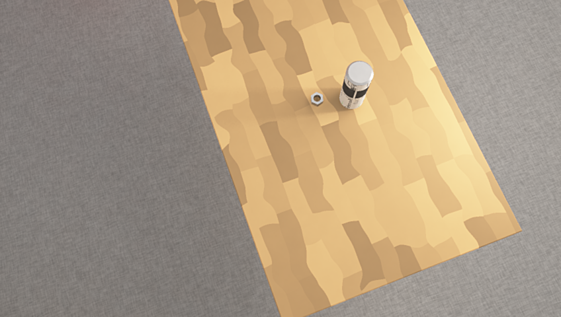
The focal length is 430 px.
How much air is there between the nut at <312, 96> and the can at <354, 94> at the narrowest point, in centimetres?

3.7

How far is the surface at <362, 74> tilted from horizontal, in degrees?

0

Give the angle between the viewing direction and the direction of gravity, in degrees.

15

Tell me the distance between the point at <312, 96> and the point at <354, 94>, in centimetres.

11.1

